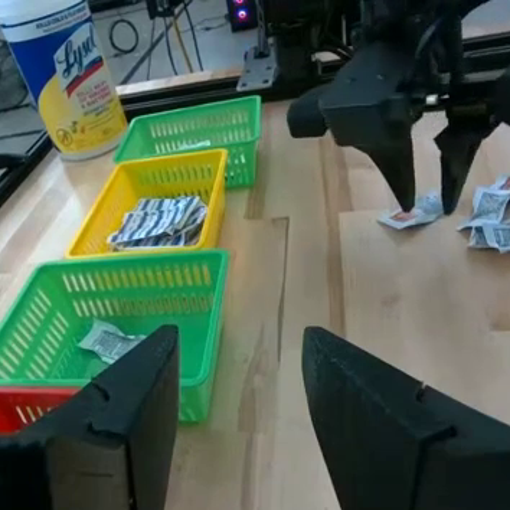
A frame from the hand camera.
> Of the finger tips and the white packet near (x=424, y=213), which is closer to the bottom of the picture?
The finger tips
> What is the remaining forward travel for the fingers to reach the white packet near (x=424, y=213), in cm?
Approx. 28.5 centimetres
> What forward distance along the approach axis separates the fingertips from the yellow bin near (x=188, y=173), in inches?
Approx. 14.3 inches
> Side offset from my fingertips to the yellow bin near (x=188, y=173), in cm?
2.4 centimetres left
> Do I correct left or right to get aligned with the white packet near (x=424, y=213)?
Right
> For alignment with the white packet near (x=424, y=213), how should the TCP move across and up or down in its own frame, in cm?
17.6 centimetres right, 3.8 centimetres down
